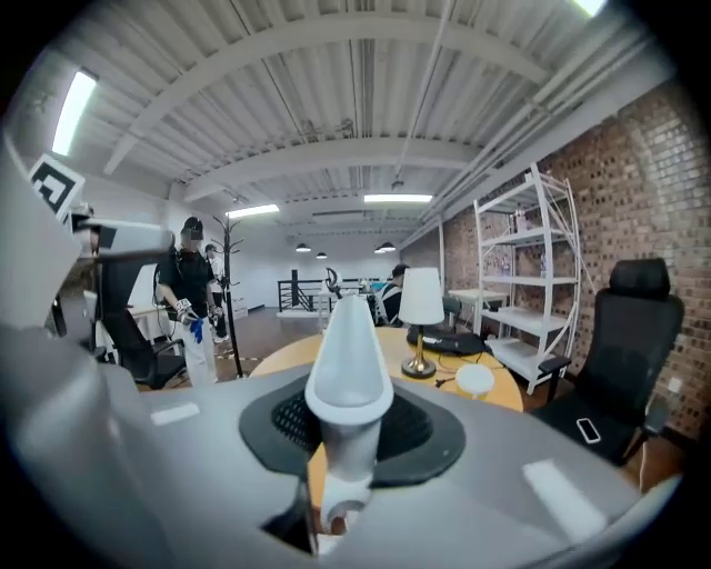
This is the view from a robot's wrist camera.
| closer to viewer the point at x=437, y=210 vs the point at x=443, y=177 | the point at x=443, y=177 |
| distance from the point at x=426, y=157 to the point at x=443, y=225 | 2.2 meters |
| the point at x=426, y=157 camera distance | 1.8 meters |
| depth order the point at x=301, y=267 vs the point at x=443, y=225 - farther | the point at x=301, y=267 |
| nearer of the point at x=319, y=268 and the point at x=226, y=208 | the point at x=226, y=208 |
| the point at x=226, y=208–the point at x=443, y=177 distance | 4.8 meters |
